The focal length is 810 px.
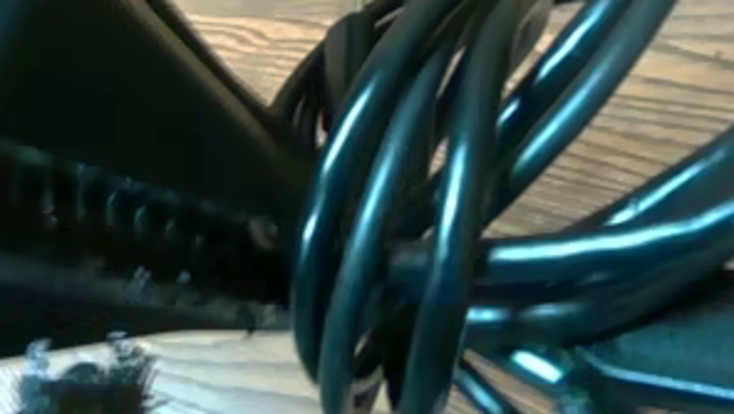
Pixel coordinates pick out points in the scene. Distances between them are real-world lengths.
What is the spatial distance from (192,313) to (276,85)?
36.3cm

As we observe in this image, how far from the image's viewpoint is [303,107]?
134mm

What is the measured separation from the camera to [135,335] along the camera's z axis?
0.104 meters

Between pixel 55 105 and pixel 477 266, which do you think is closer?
pixel 55 105

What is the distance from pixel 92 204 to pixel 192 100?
23mm

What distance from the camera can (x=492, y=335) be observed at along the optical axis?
107 mm

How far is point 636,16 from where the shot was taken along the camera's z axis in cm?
9.3

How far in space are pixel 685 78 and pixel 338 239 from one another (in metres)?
0.233

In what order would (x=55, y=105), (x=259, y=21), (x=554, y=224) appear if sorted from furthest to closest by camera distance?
(x=259, y=21) > (x=554, y=224) > (x=55, y=105)

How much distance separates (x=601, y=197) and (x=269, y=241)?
218 millimetres

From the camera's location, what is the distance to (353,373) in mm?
106

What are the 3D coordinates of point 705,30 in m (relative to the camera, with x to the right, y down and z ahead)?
(0.124, -0.064, 0.291)

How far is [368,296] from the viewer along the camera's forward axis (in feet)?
0.327

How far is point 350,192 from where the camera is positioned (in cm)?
9.8

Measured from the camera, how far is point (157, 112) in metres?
0.086

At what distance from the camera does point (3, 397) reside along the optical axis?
61.2 cm

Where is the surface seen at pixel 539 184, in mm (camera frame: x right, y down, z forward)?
(69, -10, 326)

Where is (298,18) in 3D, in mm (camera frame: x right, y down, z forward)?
(-40, -110, 459)

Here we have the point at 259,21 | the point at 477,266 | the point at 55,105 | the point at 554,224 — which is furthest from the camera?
the point at 259,21

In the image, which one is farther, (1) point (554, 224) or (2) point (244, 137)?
(1) point (554, 224)

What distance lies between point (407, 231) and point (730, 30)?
0.232 metres

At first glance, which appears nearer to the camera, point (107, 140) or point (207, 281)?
point (107, 140)

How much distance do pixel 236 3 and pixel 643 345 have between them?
0.444 metres
